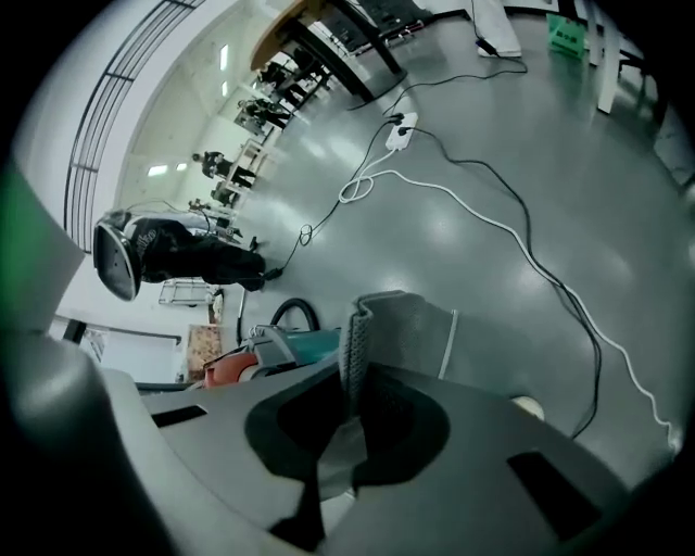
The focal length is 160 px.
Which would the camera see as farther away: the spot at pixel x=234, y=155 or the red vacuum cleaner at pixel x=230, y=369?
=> spot at pixel x=234, y=155
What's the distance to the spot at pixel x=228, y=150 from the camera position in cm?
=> 408.2
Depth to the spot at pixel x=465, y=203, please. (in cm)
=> 38.6
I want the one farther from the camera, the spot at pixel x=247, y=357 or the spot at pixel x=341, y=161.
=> spot at pixel x=341, y=161
